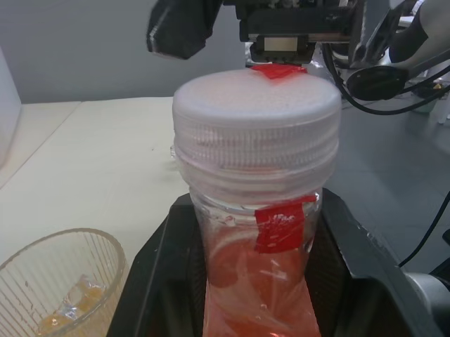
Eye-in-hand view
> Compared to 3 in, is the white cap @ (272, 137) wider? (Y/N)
N
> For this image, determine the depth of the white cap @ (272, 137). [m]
0.052 m
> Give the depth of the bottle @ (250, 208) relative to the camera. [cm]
5.8 cm
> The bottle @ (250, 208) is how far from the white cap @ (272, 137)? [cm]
1.6 cm
